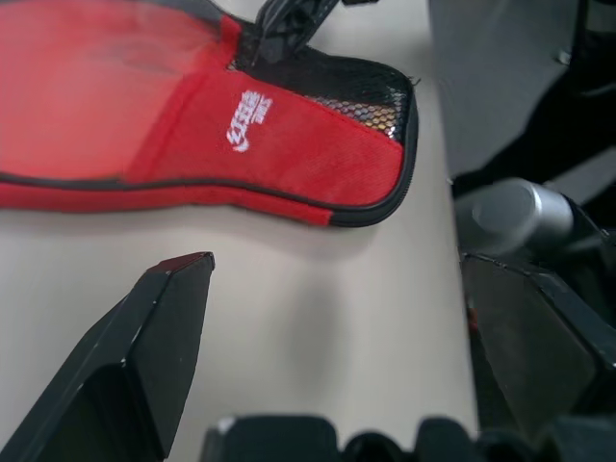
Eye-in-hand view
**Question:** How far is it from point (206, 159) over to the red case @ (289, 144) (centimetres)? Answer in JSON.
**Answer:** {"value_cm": 3.9}

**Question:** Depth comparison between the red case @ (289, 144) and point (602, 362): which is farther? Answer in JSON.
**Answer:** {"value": "red case @ (289, 144)"}

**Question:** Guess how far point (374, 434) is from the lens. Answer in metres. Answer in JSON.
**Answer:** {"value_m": 0.060}

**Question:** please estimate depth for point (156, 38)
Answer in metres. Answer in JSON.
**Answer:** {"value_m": 0.218}

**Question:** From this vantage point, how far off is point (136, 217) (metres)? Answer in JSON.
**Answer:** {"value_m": 0.172}

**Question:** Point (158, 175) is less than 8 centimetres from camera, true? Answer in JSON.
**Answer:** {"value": false}

